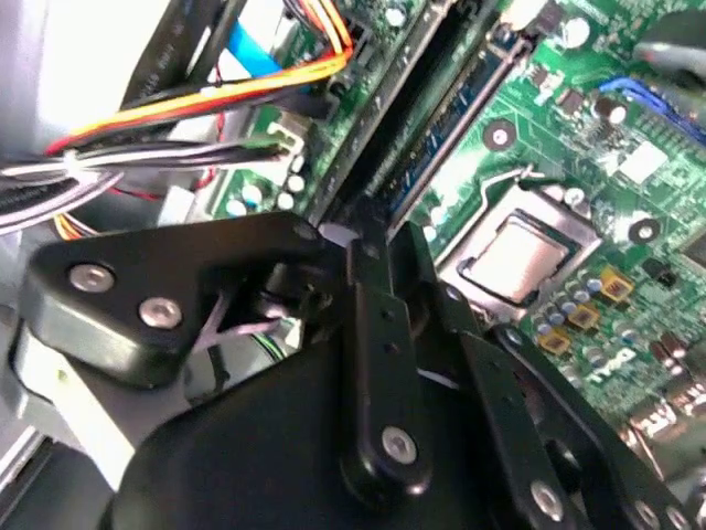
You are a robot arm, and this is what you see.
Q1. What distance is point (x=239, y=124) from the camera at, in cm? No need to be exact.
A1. 17

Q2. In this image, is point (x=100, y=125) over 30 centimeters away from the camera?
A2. No.

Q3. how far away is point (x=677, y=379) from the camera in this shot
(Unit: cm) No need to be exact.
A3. 22

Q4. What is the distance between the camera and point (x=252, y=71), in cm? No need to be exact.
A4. 12

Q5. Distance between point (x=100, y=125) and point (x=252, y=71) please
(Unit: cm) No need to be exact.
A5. 4

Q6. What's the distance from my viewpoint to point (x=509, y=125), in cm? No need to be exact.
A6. 16

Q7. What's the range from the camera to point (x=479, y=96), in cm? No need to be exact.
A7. 14

